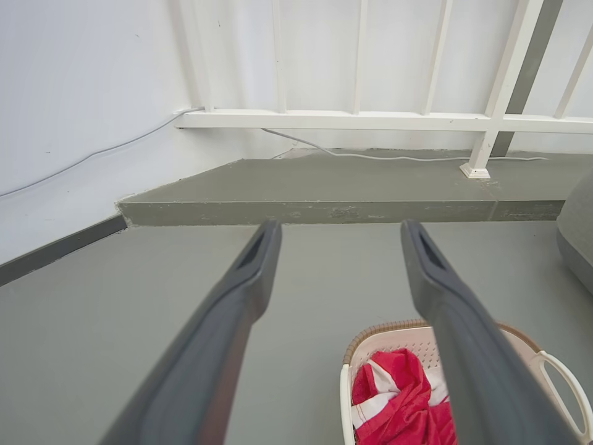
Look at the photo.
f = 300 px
Operator: Give me the depth of pixel column 79, row 157.
Robot: 70.2 cm
Operator: Would pixel column 237, row 167 be farther from the viewpoint than pixel column 498, row 81? Return a boolean.
Robot: True
Operator: Is pixel column 147, row 58 less than 30 cm out from the lens? Return a boolean.
Robot: False
Operator: Find the distance between pixel column 498, row 81 and pixel column 305, row 428.
Robot: 88.9 cm
Operator: Distance of pixel column 305, row 428 from the lens?
Robot: 45.5 cm
Operator: From where this photo was taken, how far away is pixel column 68, row 281?
Robot: 71.3 cm
Operator: How far off is pixel column 237, row 167 from pixel column 147, row 58?
Robot: 35.9 cm
